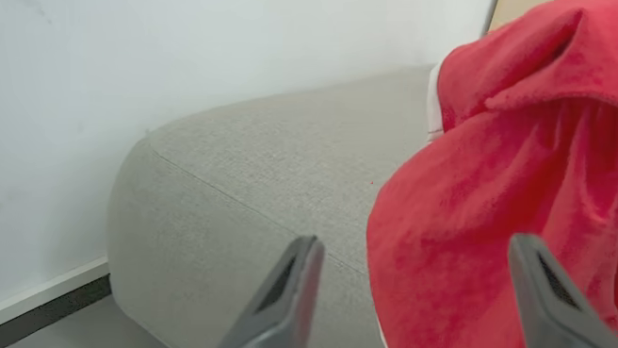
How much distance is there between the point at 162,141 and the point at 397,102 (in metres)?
0.33

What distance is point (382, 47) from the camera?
44.36 inches

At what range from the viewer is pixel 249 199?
47.5 centimetres

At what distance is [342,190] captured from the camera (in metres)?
0.47

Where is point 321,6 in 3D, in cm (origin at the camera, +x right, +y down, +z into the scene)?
(2.9, -31.6, 90.3)

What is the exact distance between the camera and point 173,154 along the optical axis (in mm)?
537

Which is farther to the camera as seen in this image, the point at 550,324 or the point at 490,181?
the point at 490,181

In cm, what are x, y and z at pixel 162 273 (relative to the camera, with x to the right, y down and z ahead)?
(-15.5, 10.8, 52.9)

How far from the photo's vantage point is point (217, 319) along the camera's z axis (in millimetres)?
485

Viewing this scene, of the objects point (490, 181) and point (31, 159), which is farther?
point (31, 159)

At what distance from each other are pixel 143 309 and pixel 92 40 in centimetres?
33.0

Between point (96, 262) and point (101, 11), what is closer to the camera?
point (101, 11)

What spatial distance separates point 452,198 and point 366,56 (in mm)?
949

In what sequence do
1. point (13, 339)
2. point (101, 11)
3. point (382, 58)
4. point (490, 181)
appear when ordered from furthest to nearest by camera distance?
1. point (382, 58)
2. point (13, 339)
3. point (101, 11)
4. point (490, 181)

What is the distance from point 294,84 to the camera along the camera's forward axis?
36.74 inches

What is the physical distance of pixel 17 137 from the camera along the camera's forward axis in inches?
23.62

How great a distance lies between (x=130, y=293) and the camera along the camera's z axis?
592mm

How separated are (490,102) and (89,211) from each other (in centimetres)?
66.6

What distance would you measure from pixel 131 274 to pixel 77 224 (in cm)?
17.3

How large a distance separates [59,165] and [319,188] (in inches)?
14.54

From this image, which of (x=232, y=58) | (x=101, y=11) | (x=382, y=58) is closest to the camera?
(x=101, y=11)

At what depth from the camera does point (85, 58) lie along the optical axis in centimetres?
62.3

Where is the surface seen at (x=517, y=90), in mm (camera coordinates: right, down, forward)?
(71, -30, 150)
